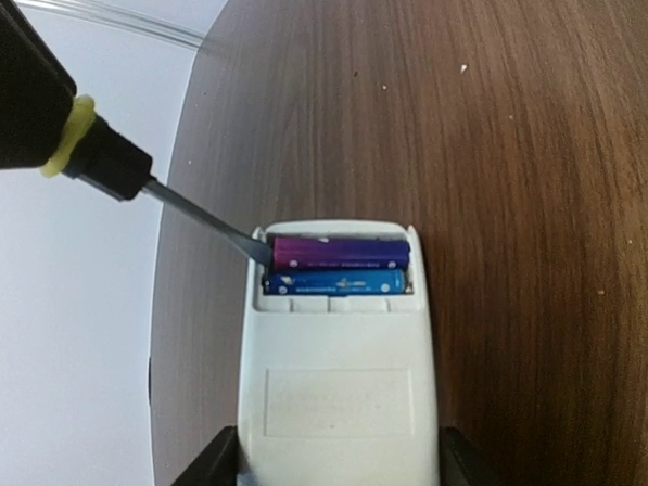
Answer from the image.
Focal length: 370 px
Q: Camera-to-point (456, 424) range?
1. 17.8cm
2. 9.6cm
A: 2. 9.6cm
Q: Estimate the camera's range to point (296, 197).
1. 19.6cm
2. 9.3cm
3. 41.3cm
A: 1. 19.6cm
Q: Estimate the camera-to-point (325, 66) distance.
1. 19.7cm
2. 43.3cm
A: 1. 19.7cm
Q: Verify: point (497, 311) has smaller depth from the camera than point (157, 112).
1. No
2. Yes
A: 2. Yes
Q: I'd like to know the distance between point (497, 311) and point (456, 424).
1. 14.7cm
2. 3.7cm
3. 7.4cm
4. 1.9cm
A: 2. 3.7cm
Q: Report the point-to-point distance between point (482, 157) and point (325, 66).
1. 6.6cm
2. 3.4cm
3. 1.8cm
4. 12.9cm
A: 4. 12.9cm
